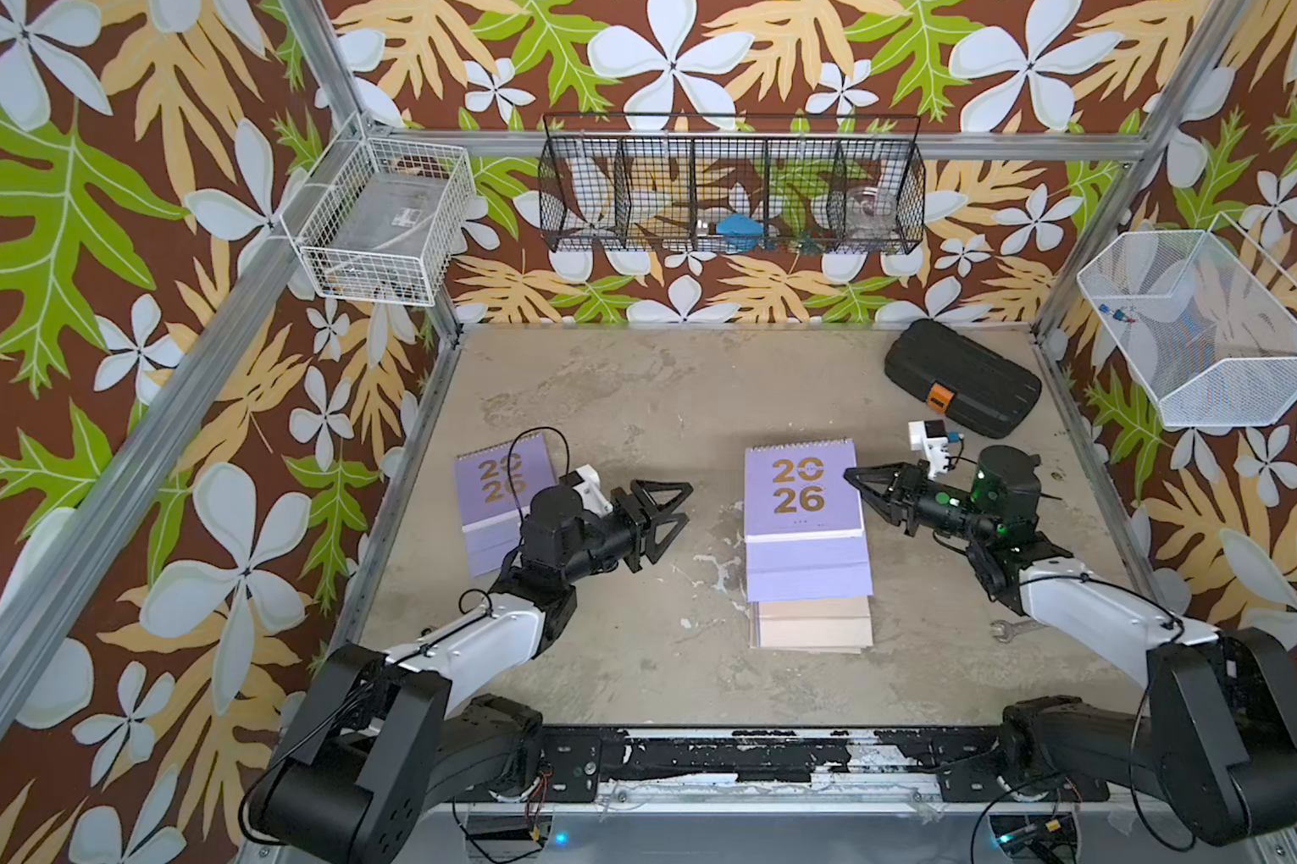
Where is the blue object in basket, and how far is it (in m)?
(742, 234), 0.956 m
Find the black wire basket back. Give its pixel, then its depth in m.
(624, 183), 0.988 m
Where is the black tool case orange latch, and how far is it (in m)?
(983, 390), 1.061 m
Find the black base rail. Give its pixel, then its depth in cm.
(967, 764), 75.6 cm
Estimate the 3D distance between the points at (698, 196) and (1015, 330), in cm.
71.0
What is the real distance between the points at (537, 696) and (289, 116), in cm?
81.9
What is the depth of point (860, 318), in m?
1.27
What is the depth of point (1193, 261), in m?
0.87
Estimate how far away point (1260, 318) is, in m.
0.75
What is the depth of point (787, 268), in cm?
116.7
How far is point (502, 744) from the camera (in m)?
0.62
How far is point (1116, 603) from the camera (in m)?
0.54
